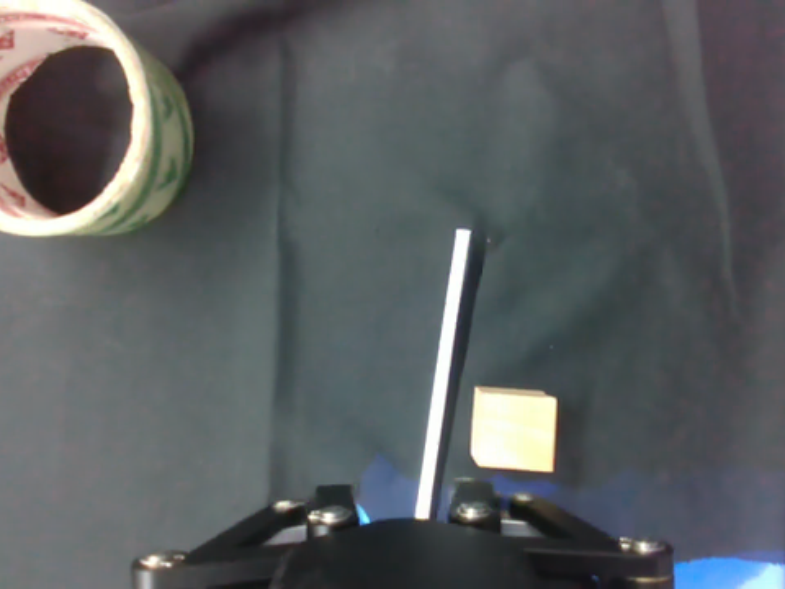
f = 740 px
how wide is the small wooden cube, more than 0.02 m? Yes.
